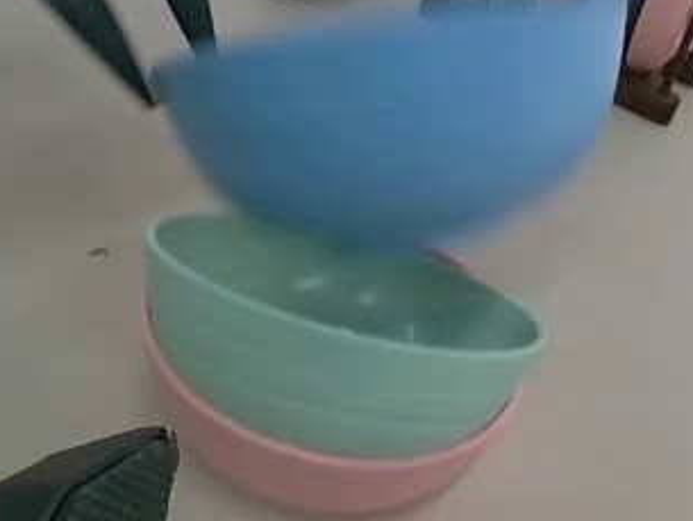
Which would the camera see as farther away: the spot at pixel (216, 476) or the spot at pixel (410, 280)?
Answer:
The spot at pixel (410, 280)
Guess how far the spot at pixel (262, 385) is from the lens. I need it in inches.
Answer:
About 10.2 inches
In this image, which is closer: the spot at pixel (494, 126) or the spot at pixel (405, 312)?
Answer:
The spot at pixel (494, 126)
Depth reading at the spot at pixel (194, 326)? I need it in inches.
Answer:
About 10.3 inches
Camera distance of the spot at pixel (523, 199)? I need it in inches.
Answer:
About 10.9 inches
